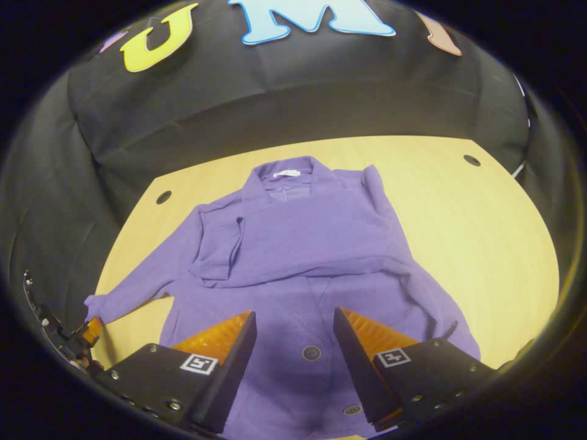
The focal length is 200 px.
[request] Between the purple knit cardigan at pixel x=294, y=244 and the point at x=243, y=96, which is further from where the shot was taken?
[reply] The point at x=243, y=96.
